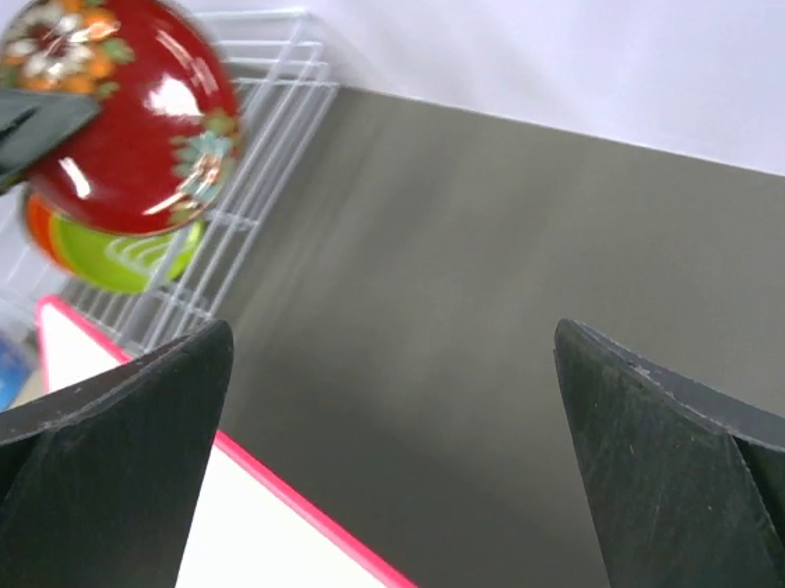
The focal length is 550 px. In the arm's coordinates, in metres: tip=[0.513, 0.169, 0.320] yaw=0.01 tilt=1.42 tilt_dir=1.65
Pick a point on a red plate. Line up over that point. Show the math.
Red plate: pixel (120, 106)
Going straight down, the gripper lands at: (563, 481)
Error right in the picture ≈ -0.209 m
Error up in the picture ≈ 0.203 m
Picture right, in the arm's axes = (cos(yaw), sin(yaw)) = (cos(0.01), sin(0.01)) = (1.000, 0.010)
Picture up, in the arm's axes = (-sin(yaw), cos(yaw)) = (-0.010, 1.000)
Move = error right × picture right + error up × picture up = -0.209 × (1.000, 0.010) + 0.203 × (-0.010, 1.000) = (-0.211, 0.201) m
Goal = tip + move = (0.513, 0.169) + (-0.211, 0.201) = (0.302, 0.370) m
Length of the move = √((-0.211)² + 0.201²) = 0.291 m
Lined up to begin with (within 0.02 m)? 0.291 ≥ 0.02, so no
